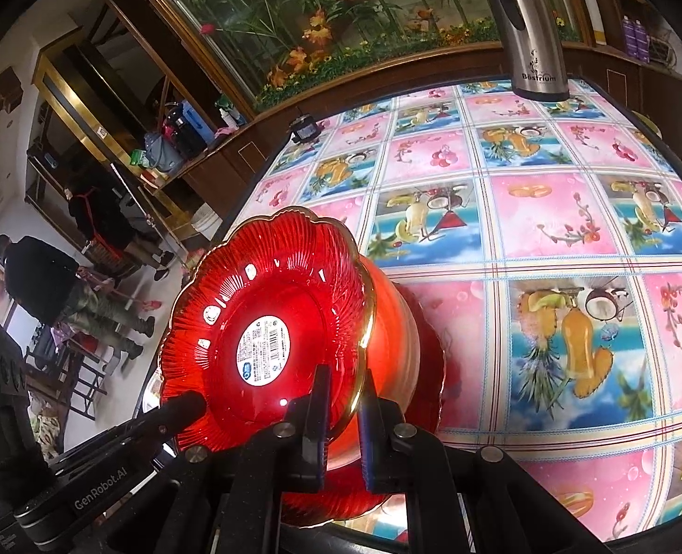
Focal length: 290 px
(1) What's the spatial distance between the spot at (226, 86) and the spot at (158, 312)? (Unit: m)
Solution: 1.954 meters
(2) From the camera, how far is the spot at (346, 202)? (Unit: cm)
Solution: 39.1 centimeters
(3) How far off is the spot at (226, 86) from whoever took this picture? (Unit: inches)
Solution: 47.6 inches
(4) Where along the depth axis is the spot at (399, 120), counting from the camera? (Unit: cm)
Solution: 50.1 centimeters
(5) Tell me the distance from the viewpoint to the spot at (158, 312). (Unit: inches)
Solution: 86.3 inches
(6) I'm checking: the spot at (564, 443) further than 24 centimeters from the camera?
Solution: no
